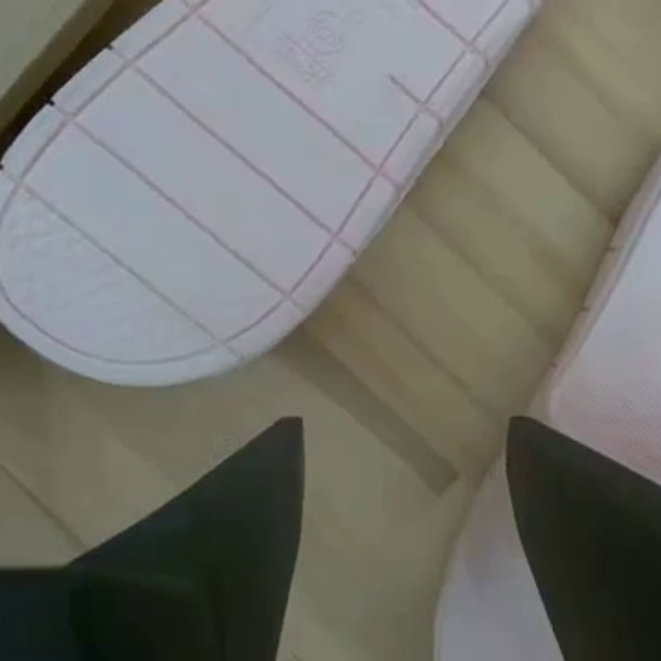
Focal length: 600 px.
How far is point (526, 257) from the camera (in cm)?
24.9
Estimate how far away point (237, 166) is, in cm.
18.5
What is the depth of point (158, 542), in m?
0.061
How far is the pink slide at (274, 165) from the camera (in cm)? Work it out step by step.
Actual size ≈ 9.8 cm
Opposite edges: (118, 39), (368, 241)
Apparent size = √((368 - 118)² + (241 - 39)²) = 321 px
Distance from the camera = focal length · actual size / apparent size = 600 · 9.8 / 321 = 18.3 cm
